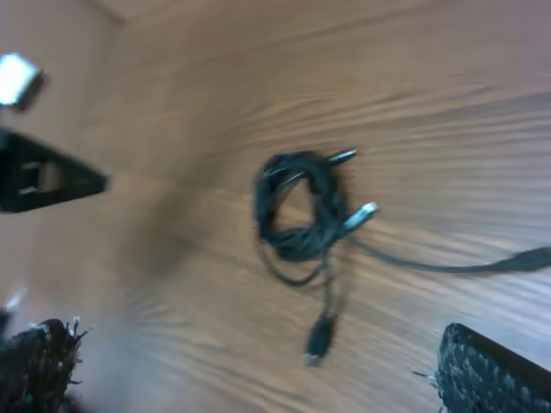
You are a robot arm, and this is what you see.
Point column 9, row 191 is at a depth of 29.0 centimetres.
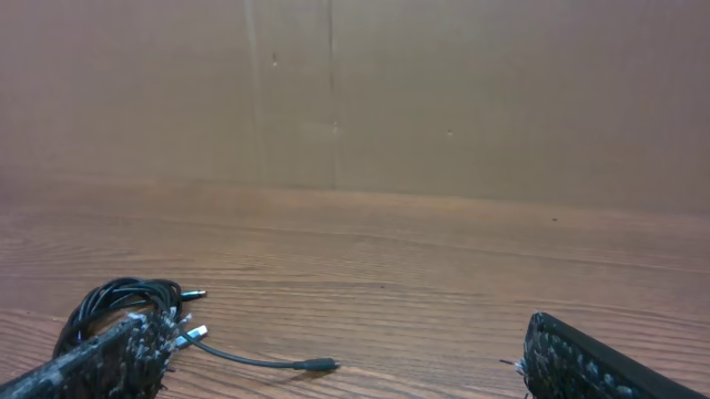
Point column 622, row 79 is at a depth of 49.4 centimetres.
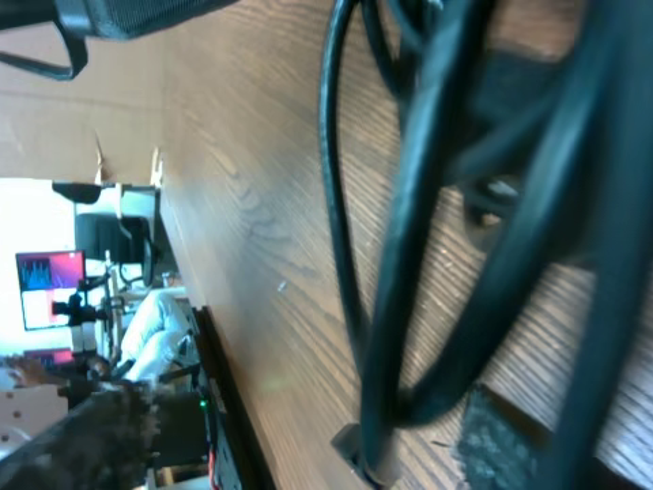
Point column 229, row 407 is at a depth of 42.3 centimetres.
